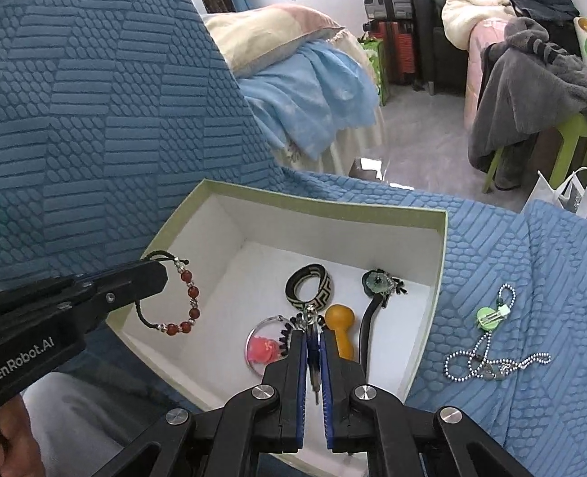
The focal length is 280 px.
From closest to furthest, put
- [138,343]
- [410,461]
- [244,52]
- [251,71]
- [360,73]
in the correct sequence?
1. [410,461]
2. [138,343]
3. [244,52]
4. [251,71]
5. [360,73]

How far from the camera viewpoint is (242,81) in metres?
0.368

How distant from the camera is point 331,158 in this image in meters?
0.634

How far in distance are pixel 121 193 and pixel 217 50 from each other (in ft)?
0.664

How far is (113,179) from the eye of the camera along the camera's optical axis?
21.4cm

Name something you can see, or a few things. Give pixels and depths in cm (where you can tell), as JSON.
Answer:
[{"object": "green flower", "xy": [376, 288], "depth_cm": 25.1}, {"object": "black-and-cream patterned ring", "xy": [310, 291]}, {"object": "blue textured bedspread", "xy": [536, 282], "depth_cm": 20.2}, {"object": "green pendant", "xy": [485, 315], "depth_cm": 20.1}, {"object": "red-beaded bracelet", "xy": [183, 302]}]

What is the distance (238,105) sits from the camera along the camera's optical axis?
32.0cm

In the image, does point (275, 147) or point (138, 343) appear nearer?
point (138, 343)

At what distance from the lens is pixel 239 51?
0.341 m

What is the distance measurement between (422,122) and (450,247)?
1102 millimetres

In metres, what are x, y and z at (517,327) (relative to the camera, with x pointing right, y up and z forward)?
(0.208, -0.078, 0.185)

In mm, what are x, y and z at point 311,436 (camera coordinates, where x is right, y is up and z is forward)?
(14, -170, 193)

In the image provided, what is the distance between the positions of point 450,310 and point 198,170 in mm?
302

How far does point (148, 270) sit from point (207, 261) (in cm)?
17.6

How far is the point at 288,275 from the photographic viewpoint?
30.5cm

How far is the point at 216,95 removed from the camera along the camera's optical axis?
291 mm

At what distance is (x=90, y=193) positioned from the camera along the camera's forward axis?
0.197 m

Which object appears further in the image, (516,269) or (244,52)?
(244,52)
